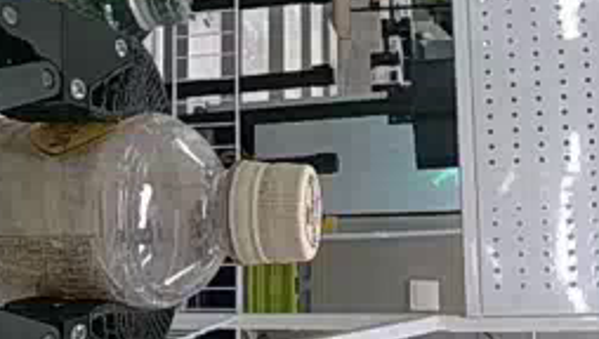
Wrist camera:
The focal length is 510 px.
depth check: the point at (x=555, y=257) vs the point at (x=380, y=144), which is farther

I think the point at (x=380, y=144).

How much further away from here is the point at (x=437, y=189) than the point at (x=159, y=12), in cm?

174 cm farther.

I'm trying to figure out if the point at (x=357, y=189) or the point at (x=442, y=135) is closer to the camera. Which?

Going with the point at (x=442, y=135).

